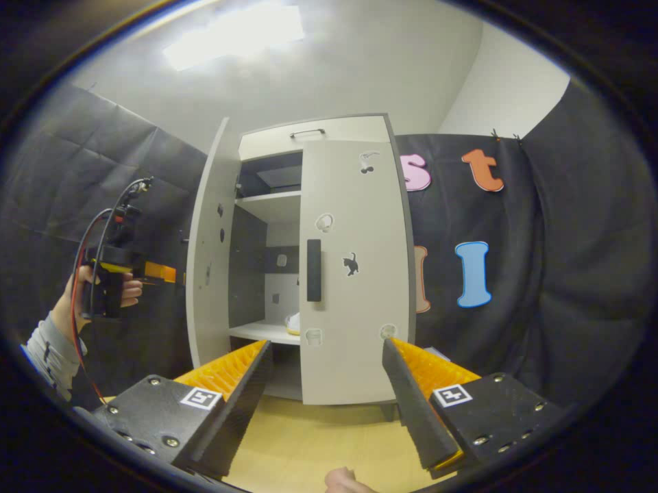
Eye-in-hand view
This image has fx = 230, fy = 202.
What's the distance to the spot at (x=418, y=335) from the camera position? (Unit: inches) 32.2 in
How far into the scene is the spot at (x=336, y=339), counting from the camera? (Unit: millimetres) 444 mm
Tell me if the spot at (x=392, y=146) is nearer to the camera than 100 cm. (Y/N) Y
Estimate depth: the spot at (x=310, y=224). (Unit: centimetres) 49.0 cm
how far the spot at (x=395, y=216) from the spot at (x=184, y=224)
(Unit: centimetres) 115.5 cm
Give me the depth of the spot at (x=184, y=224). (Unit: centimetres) 107.8 cm
